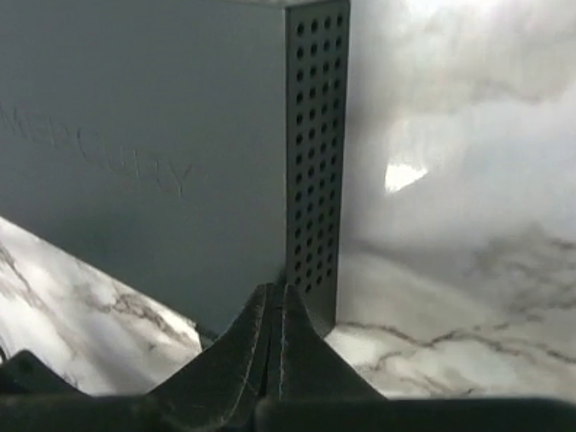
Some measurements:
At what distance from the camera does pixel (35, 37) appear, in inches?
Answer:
It's about 6.9 in away.
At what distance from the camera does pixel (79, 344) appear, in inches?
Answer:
It's about 12.2 in away.
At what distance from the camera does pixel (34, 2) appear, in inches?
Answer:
It's about 6.6 in away.
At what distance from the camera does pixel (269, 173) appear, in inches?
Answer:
It's about 5.3 in away.
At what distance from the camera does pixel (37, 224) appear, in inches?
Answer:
It's about 8.9 in away.
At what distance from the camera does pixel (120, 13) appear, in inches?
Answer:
It's about 5.8 in away.
